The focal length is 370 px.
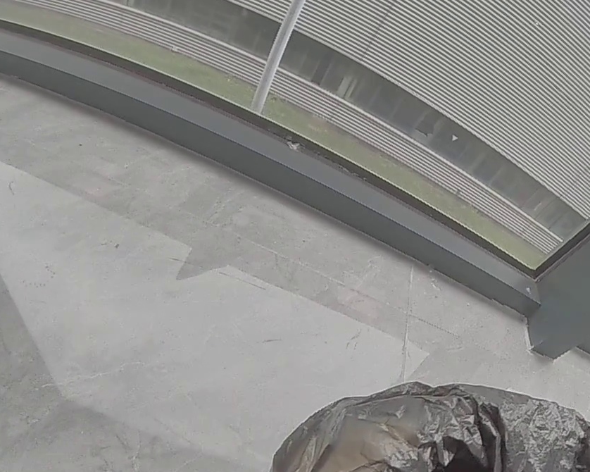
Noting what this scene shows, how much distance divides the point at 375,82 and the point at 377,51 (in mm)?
45

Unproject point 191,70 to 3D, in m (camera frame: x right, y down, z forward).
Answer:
(-0.172, -0.262, 0.586)

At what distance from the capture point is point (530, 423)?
0.413 feet

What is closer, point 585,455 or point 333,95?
point 585,455

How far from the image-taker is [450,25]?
44.0 centimetres

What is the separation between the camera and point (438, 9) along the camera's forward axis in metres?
0.434

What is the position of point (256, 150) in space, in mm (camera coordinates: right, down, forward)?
(-58, -125, 551)

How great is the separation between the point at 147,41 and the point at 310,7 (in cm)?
26.5

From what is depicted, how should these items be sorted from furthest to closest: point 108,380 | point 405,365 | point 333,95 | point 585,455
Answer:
1. point 333,95
2. point 405,365
3. point 108,380
4. point 585,455

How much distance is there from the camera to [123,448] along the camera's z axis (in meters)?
0.276

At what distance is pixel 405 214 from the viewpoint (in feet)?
1.871

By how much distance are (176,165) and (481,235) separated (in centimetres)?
51.0

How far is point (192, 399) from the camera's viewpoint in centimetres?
32.4

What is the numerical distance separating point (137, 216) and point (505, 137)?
0.519 meters

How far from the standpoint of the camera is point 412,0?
43.9cm

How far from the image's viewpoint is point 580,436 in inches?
5.08

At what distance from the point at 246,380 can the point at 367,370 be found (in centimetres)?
14.4

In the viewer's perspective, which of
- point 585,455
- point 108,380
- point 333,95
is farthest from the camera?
point 333,95

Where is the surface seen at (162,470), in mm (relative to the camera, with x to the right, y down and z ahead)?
(-125, 189, 271)

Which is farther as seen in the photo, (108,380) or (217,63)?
(217,63)

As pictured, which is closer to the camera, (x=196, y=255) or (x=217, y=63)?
(x=196, y=255)

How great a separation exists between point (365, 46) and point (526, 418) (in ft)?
1.666

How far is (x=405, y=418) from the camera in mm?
121
